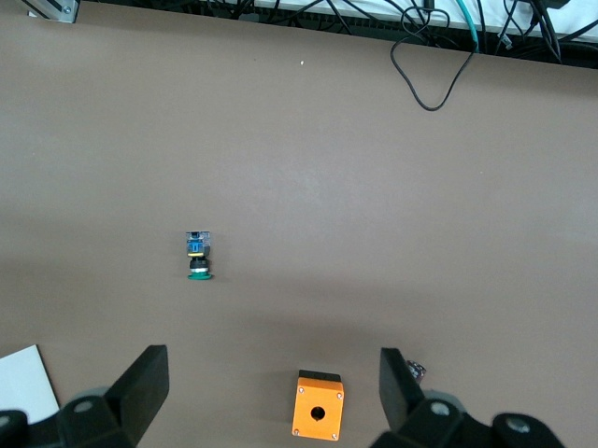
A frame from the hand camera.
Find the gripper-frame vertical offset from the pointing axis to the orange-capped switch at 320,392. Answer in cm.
down by 24 cm
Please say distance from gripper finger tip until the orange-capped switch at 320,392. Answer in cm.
44 cm
